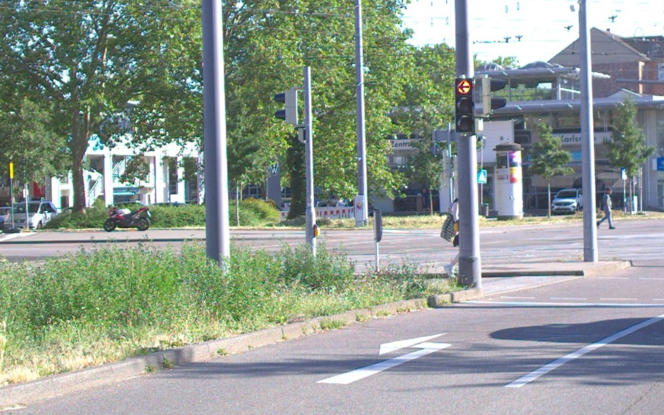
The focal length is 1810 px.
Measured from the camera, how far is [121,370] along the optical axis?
13671 millimetres

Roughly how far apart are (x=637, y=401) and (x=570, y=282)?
15.5 m

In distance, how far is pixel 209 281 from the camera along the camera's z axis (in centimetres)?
1900

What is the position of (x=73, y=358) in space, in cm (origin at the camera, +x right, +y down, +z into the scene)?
(-216, 125, 1511)

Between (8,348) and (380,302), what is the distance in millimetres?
7837

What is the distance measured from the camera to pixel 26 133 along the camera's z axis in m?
79.8

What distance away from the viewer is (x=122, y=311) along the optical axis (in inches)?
705

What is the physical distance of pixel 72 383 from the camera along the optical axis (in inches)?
506

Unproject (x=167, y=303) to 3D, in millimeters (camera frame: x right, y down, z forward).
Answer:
(-1560, 910, 17161)

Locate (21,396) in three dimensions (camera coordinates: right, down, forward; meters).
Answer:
(-2.08, 1.26, 12.13)

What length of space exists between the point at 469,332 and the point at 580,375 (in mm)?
4221

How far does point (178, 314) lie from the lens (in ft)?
56.2

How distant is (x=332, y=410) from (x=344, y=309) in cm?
720

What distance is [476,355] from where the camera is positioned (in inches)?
639

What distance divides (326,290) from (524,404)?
10947 mm

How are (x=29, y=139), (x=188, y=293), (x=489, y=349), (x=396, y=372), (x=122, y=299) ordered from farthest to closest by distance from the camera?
(x=29, y=139)
(x=188, y=293)
(x=122, y=299)
(x=489, y=349)
(x=396, y=372)

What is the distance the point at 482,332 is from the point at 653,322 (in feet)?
7.94

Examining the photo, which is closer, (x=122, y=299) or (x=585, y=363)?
(x=585, y=363)

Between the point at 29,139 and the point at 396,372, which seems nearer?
the point at 396,372

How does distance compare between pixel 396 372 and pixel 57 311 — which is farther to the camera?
pixel 57 311

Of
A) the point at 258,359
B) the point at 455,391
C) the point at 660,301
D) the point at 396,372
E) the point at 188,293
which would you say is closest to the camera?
the point at 455,391

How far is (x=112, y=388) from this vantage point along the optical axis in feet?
44.0

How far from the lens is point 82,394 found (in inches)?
510
